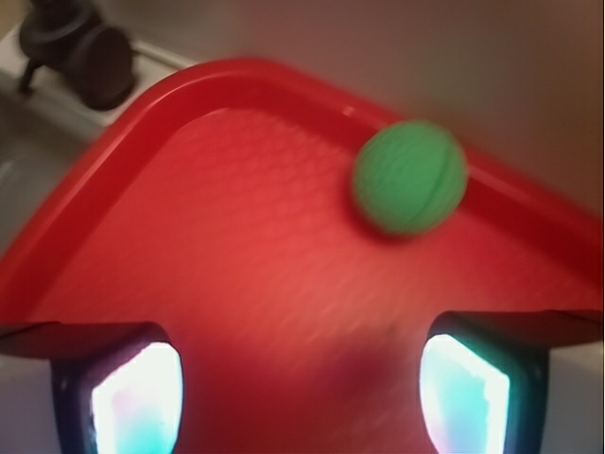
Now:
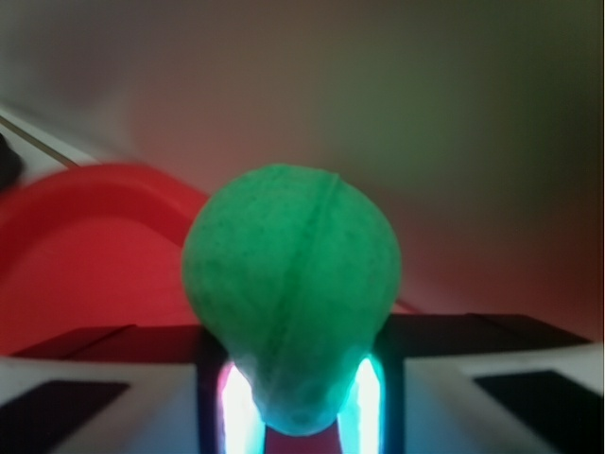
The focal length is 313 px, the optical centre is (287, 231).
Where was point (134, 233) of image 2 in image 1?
[254, 114]
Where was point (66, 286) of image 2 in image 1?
[200, 160]
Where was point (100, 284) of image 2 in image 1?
[232, 157]
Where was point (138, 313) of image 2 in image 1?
[271, 180]
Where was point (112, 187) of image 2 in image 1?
[233, 72]
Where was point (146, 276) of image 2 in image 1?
[272, 150]
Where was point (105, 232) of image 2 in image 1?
[227, 114]
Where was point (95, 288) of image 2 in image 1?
[228, 160]
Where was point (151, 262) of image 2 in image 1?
[275, 138]
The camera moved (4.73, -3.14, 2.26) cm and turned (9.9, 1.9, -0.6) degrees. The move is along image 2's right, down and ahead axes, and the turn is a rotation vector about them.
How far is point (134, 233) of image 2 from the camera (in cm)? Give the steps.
Same point in image 1: (254, 114)
Lens distortion: small
Corrected for the turn = (254, 114) rotated by (-9.9, -1.9, 0.6) degrees = (246, 172)
Parallax in x = 246 - 134 = 112 px
Pixels from centre = 246 - 287 = -41 px
Depth = (focal length · move right - pixels from centre · move ahead) / parallax = (313 · 4.73 - (-41) · 2.26) / 112 = (1480.49 - (-92.66)) / 112 = 1573.15 / 112 = 14.0 cm
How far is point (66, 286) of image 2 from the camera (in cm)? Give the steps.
Same point in image 1: (200, 160)
Lens distortion: too large to triangulate
Depth ≈ 12.6 cm
